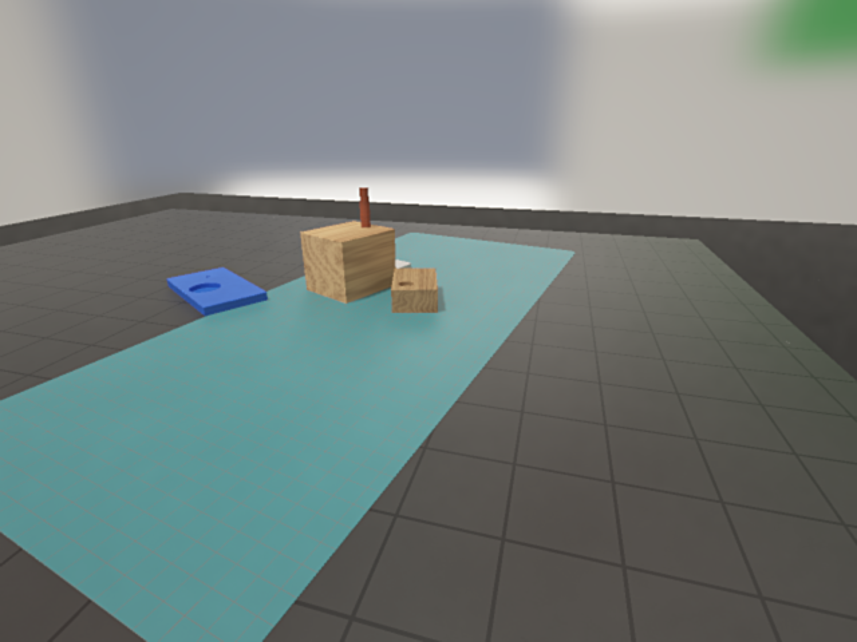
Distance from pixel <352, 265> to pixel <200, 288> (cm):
17.3
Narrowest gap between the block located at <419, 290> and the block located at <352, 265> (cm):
0.8
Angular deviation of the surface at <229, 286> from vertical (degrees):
90
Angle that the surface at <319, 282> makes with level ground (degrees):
90
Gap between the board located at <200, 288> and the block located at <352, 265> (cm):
4.4
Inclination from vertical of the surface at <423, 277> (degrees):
90
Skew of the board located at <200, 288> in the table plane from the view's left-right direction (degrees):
47
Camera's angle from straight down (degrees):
66
